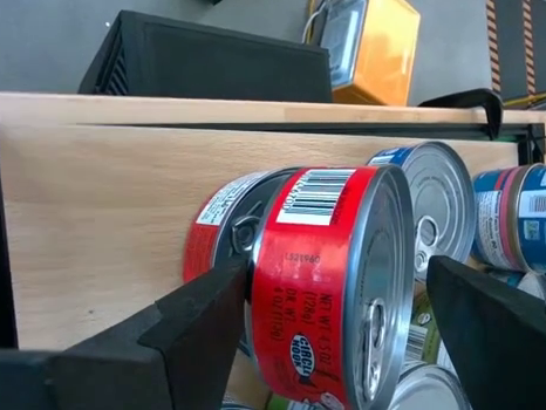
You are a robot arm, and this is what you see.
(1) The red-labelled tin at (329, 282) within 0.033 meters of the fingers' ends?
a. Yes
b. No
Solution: a. Yes
